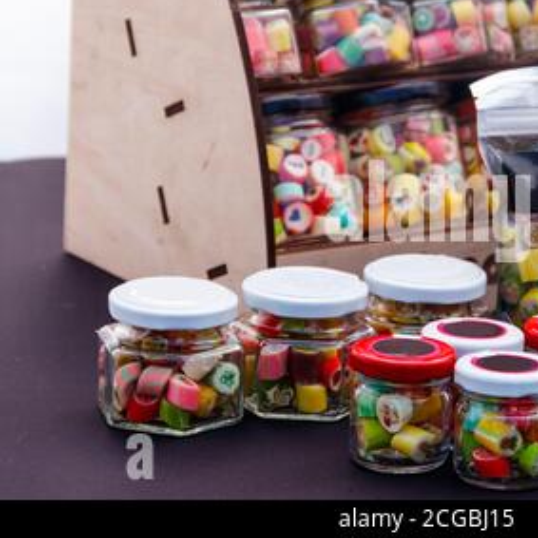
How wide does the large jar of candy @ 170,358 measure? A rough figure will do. 62 mm
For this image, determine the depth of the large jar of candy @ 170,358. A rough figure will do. 950 mm
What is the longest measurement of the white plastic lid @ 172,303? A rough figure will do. 55 mm
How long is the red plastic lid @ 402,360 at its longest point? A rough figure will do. 43 mm
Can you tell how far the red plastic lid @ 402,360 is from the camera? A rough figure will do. 914 mm
